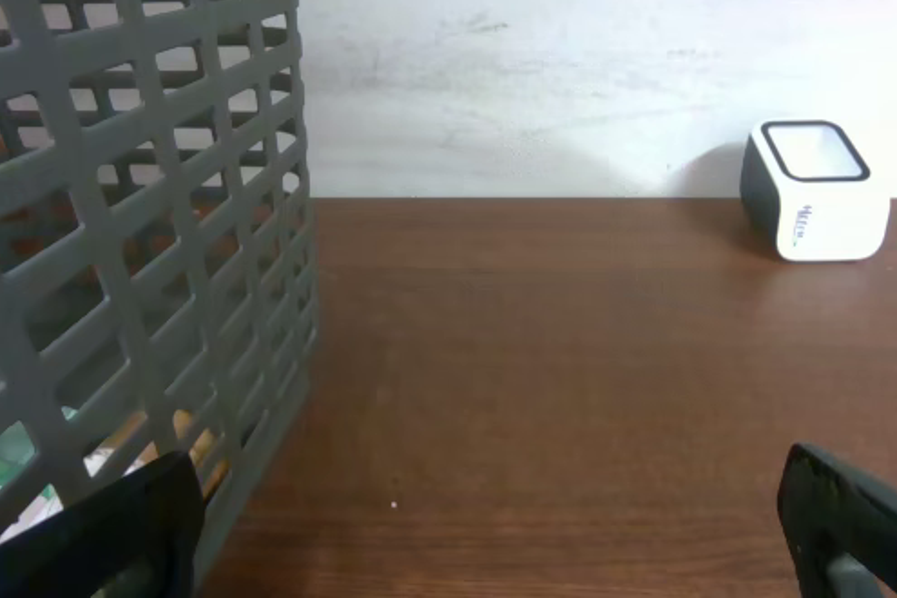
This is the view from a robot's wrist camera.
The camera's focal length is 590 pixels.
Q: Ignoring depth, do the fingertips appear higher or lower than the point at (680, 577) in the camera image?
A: Higher.
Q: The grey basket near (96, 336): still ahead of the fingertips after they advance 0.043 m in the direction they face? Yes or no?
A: Yes.
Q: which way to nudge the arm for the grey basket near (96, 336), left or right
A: left
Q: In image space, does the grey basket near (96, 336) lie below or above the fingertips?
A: Above.
